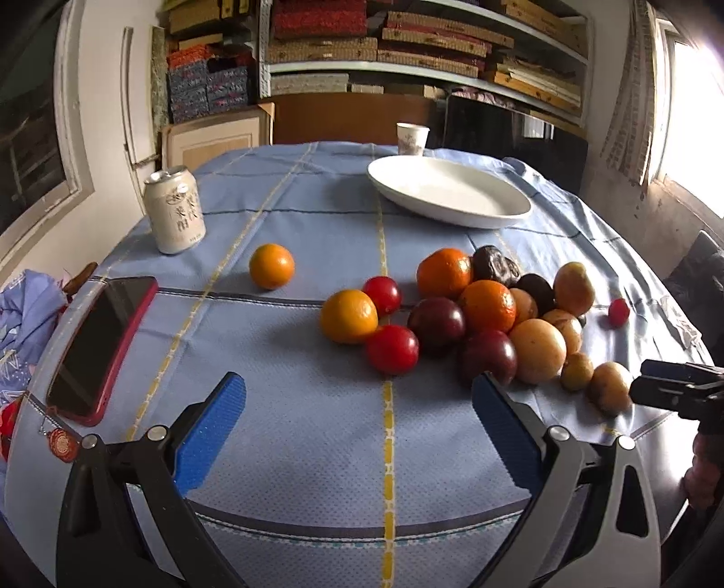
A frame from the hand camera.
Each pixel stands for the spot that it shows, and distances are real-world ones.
How much distance lies between the point at (274,457) and the point at (507,220), point to point?
13.3 inches
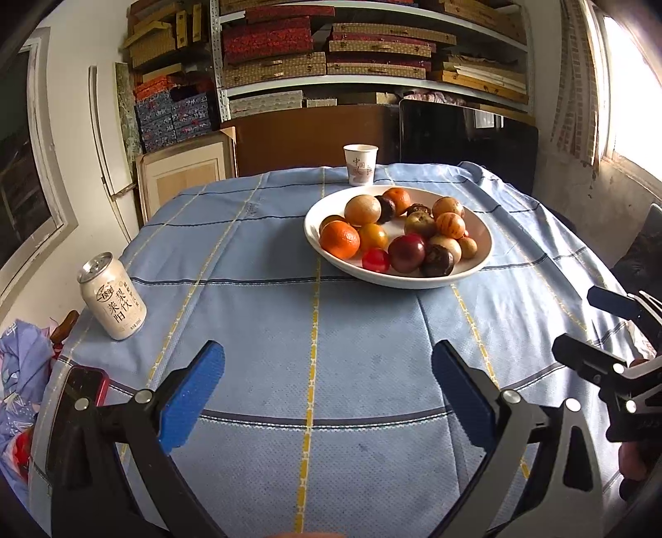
How much distance lies between the point at (340,416) and the point at (205,250), point to point?
12.1 inches
